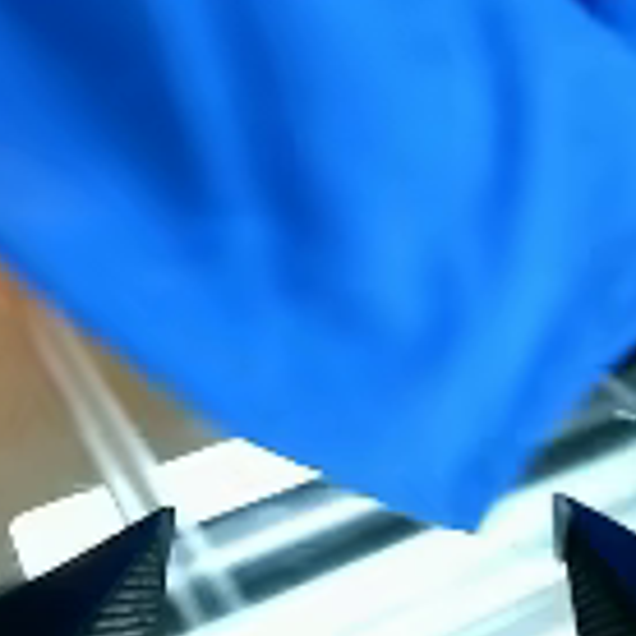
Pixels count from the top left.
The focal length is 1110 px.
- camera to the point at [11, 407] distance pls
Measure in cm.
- Around 23.5 centimeters
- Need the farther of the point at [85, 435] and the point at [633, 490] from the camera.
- The point at [633, 490]
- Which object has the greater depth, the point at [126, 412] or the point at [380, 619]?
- The point at [380, 619]
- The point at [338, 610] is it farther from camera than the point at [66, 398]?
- Yes
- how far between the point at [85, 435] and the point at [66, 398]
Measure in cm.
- Around 1.0 centimeters
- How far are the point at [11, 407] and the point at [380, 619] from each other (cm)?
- Around 11.4 centimeters
